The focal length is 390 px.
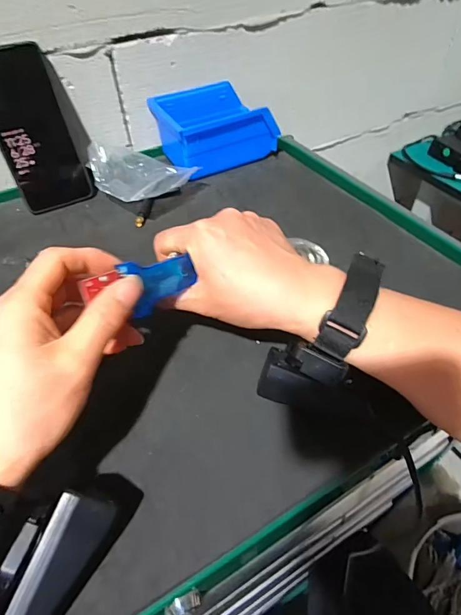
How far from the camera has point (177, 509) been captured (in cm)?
24.2

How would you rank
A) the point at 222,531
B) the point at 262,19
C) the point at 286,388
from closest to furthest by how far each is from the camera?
the point at 222,531
the point at 286,388
the point at 262,19

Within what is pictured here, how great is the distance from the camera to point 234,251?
25.7 centimetres

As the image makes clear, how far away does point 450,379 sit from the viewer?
0.234 metres

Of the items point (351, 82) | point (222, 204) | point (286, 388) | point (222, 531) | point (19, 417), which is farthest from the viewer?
point (351, 82)

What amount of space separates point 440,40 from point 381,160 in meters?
0.212

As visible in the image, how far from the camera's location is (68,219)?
45.5cm

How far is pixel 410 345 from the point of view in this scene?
23.7 cm

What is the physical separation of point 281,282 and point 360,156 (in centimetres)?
62.5

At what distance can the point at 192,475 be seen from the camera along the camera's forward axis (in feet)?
0.845

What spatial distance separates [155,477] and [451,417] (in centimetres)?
19.1

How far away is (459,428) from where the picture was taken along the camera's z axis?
249 mm

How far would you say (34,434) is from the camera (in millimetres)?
182

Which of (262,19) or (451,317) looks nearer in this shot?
(451,317)

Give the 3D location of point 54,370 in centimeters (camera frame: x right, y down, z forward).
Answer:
(-8.6, 3.1, 19.2)

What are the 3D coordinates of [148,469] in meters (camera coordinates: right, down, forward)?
(-0.053, 0.106, 0.257)

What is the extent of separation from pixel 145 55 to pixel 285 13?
0.670ft

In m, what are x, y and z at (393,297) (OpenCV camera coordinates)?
(0.107, -0.007, 0.257)

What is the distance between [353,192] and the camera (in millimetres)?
468

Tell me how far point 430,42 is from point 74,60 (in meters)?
0.610

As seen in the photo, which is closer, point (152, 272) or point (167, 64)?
point (152, 272)

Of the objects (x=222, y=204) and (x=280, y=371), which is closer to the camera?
(x=280, y=371)

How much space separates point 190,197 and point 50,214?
0.541 ft
